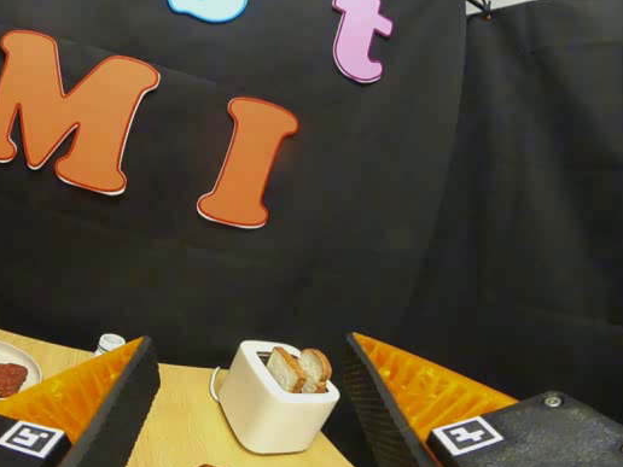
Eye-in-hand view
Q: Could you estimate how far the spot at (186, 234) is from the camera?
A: Roughly 0.802 m from the viewpoint.
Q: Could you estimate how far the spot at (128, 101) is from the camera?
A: Roughly 0.683 m from the viewpoint.
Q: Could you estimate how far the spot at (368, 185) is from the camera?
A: Roughly 0.972 m from the viewpoint.
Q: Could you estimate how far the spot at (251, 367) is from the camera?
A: Roughly 0.577 m from the viewpoint.
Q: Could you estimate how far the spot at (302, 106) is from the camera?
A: Roughly 0.859 m from the viewpoint.
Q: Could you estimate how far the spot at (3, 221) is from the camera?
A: Roughly 0.627 m from the viewpoint.
